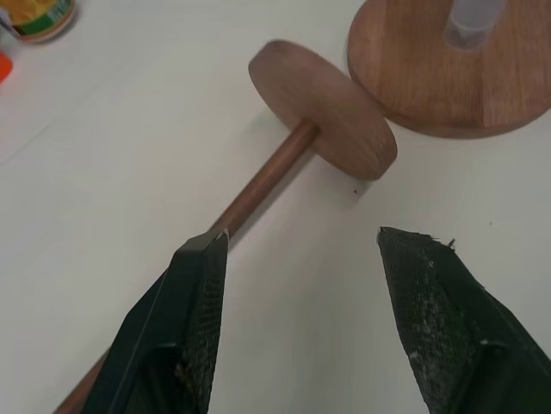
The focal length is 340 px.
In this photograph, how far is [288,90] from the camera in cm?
16.8

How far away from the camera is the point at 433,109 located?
0.679 ft

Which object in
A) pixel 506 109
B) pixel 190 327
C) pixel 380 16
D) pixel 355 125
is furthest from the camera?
pixel 380 16

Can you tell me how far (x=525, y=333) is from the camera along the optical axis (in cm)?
6.0

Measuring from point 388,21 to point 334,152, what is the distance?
0.409 feet

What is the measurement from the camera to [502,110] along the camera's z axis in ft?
0.65

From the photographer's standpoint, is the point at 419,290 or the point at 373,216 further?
the point at 373,216

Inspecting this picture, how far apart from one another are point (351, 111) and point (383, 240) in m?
0.07

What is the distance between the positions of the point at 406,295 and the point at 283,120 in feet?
0.48

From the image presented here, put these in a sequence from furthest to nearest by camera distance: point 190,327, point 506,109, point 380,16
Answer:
point 380,16 → point 506,109 → point 190,327

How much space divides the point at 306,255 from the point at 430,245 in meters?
0.12

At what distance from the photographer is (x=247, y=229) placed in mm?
215

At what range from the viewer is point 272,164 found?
176 millimetres

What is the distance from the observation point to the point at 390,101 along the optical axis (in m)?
0.22

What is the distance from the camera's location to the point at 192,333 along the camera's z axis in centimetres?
6.2

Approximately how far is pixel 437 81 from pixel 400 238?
16.7 centimetres

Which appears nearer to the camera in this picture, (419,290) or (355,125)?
(419,290)

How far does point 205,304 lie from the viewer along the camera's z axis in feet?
0.23

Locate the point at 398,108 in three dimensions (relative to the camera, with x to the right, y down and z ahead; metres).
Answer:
(0.077, -0.063, 0.212)

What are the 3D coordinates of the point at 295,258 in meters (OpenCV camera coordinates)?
(0.012, 0.029, 0.200)

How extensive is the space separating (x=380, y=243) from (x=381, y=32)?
7.47 inches

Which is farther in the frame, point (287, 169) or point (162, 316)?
point (287, 169)

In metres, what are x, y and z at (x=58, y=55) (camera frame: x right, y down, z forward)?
(-0.204, -0.145, 0.318)
